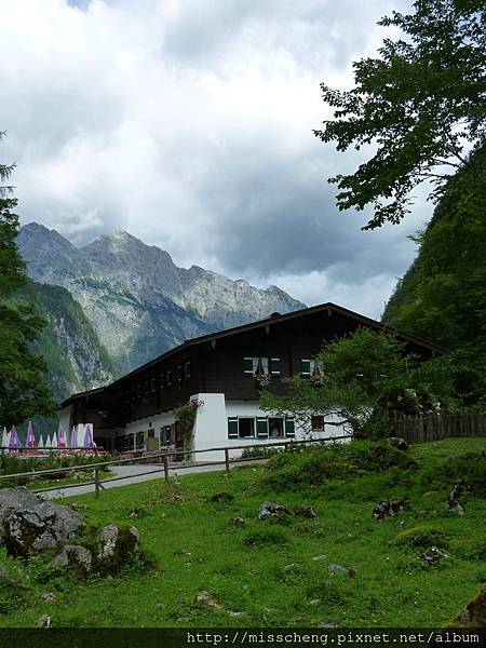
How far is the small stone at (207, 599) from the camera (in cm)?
857.0
